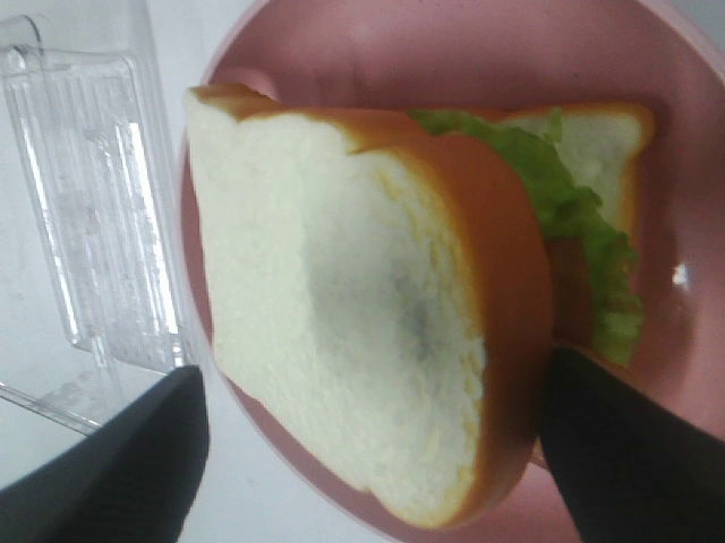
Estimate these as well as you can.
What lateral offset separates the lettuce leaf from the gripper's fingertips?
right 5.3cm
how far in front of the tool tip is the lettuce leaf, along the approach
roughly 3.8cm
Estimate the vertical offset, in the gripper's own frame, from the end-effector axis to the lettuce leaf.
up 3.1cm
